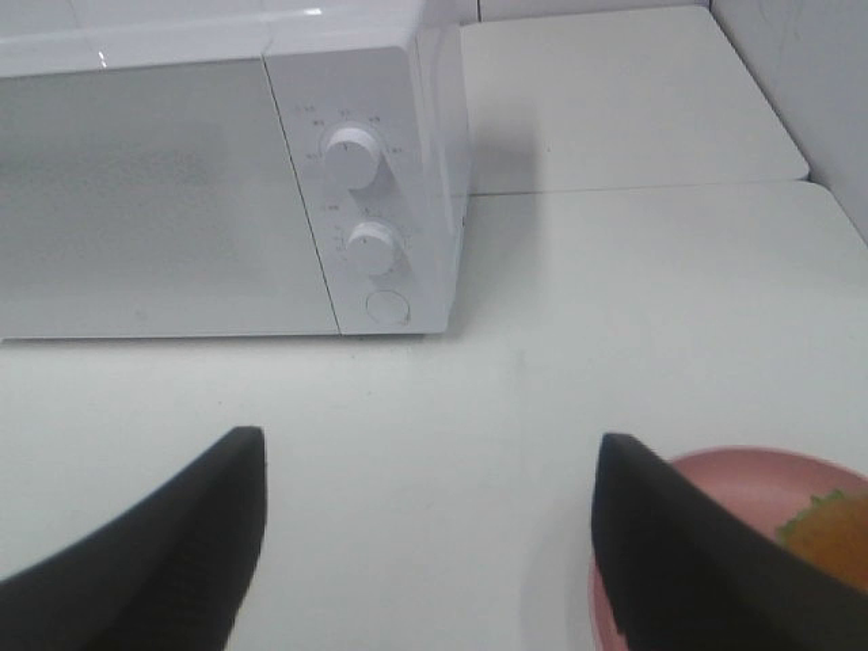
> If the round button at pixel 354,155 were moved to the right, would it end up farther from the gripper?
No
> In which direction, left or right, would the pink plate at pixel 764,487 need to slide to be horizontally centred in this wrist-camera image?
left
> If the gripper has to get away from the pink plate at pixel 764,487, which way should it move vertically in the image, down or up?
up
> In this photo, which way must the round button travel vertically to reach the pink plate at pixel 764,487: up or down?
down
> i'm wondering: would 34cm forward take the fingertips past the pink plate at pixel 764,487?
Yes
